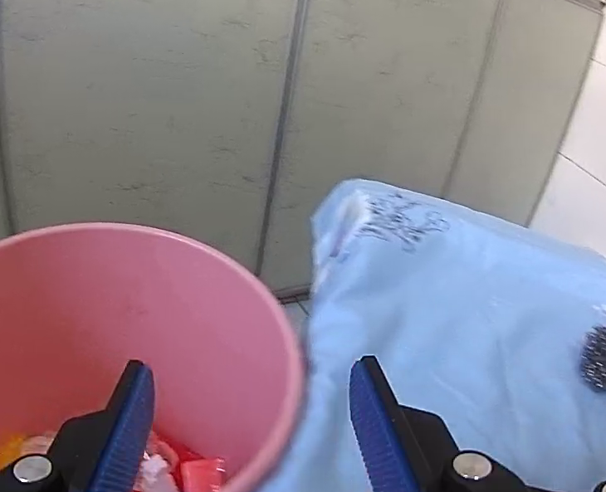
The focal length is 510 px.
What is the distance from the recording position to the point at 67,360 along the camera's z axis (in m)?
0.350

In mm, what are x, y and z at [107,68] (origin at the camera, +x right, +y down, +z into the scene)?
(-235, -218, 566)

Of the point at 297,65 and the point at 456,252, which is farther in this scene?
the point at 297,65

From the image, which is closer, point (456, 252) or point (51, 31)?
point (456, 252)

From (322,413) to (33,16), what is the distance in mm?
526

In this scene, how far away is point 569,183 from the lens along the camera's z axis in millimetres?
1135

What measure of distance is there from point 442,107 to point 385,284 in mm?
626

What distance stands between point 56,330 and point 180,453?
0.146 metres

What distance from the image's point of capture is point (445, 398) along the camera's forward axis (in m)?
0.271

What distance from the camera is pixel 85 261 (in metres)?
0.327

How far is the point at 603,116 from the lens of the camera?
1.009 meters

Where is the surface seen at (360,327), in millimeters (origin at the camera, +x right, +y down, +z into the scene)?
(34, 48, 298)

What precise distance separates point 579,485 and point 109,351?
33.5 cm

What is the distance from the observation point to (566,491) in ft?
0.749

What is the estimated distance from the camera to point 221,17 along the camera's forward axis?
597 mm

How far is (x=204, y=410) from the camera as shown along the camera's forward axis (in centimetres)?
37.5

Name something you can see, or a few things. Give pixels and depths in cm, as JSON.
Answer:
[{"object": "light blue cloth", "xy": [467, 309], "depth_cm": 34.1}, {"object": "pink bucket", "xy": [92, 343], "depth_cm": 35.7}]

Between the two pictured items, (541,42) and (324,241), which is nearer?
(324,241)
